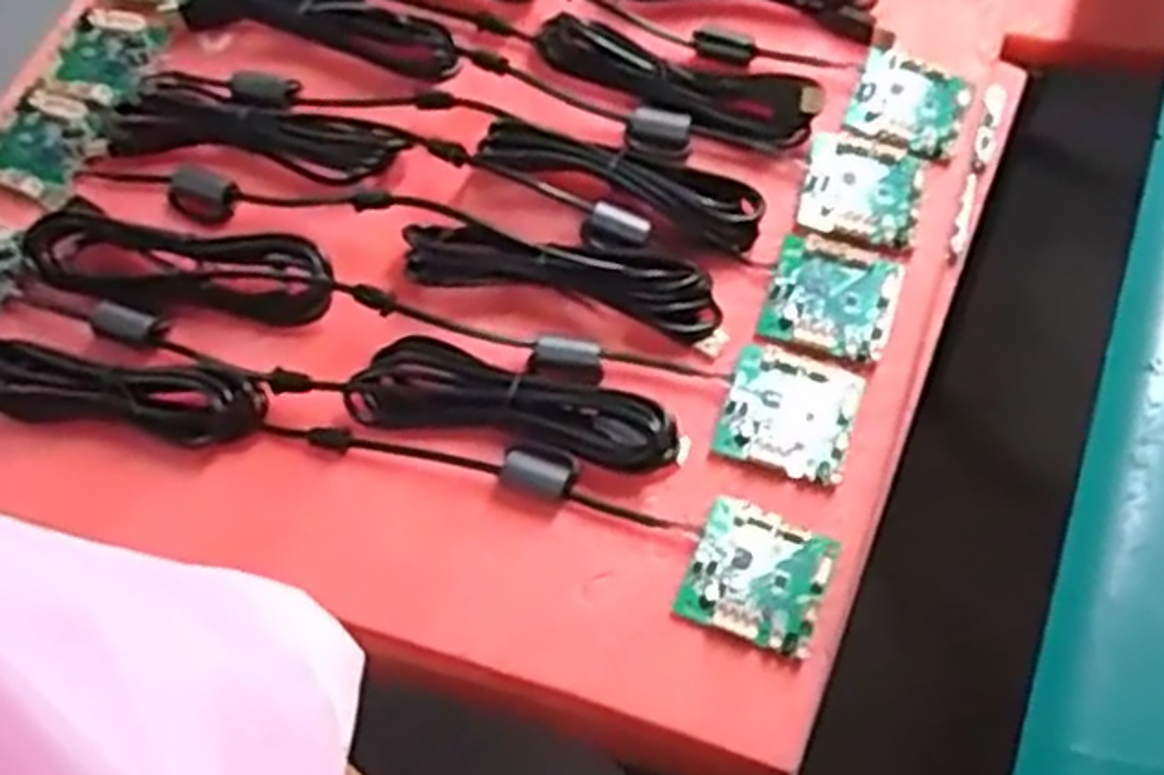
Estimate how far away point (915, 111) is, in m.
0.612
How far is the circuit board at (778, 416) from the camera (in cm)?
54.3
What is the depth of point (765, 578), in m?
0.505
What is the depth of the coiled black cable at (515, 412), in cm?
52.4
